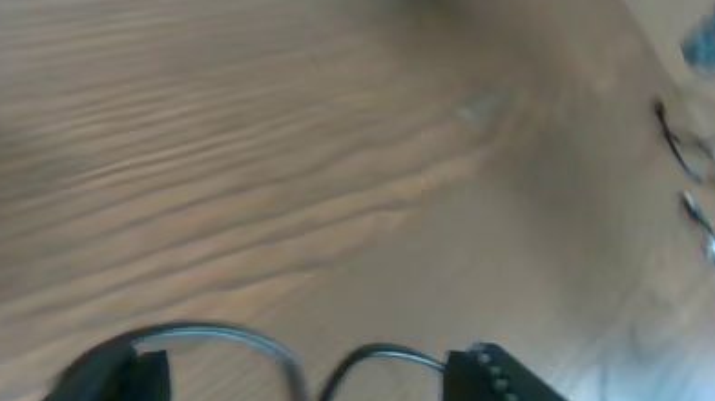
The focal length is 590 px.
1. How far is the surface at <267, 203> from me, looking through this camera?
322 millimetres.
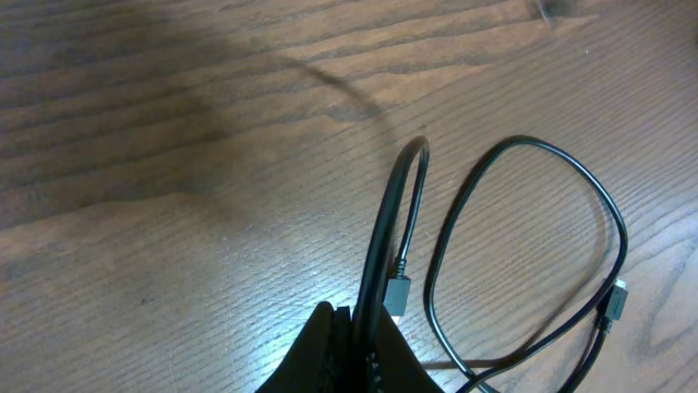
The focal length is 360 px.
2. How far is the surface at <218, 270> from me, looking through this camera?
169 millimetres.
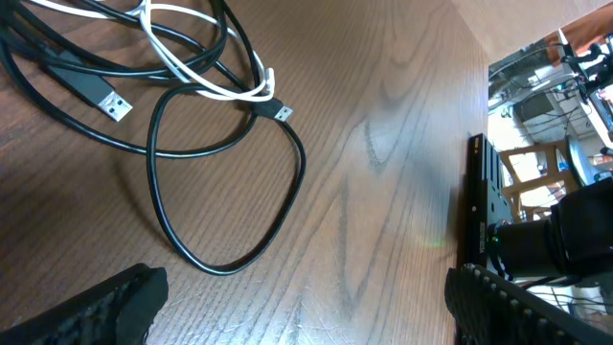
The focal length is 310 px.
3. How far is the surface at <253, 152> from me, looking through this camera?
227 millimetres.
